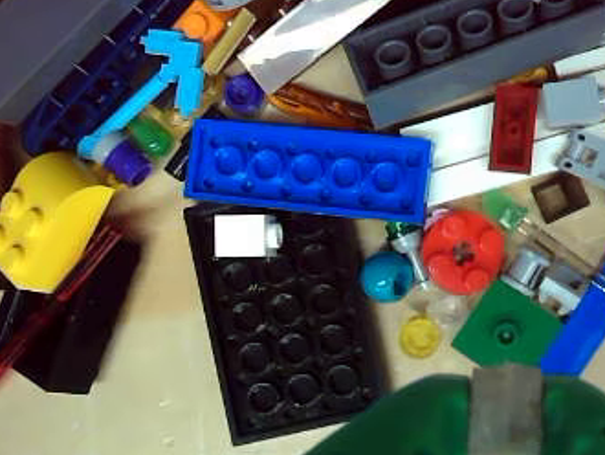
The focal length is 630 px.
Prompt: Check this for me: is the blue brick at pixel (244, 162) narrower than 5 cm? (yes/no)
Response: Yes

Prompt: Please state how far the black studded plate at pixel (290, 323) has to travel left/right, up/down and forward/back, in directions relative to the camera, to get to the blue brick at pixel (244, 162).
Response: Left by 1.3 cm, up by 4.6 cm, forward by 0.2 cm

